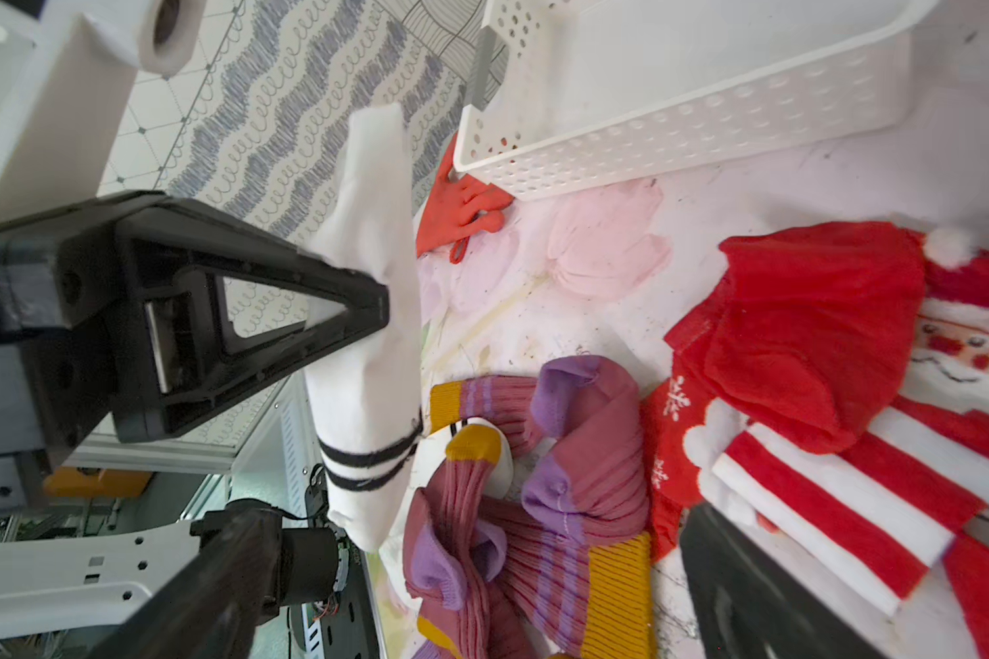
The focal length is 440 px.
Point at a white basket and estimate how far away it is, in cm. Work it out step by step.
Position in the image: (705, 27)
Endpoints: (480, 48), (909, 48)
Size in pixels = 909 - 480 = 429 px
Actual size ≈ 30.4 cm
Distance = focal length × actual size / size in pixels = 440 × 30.4 / 429 = 31.2 cm
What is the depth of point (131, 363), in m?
0.127
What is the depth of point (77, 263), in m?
0.105
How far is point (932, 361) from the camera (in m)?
0.196
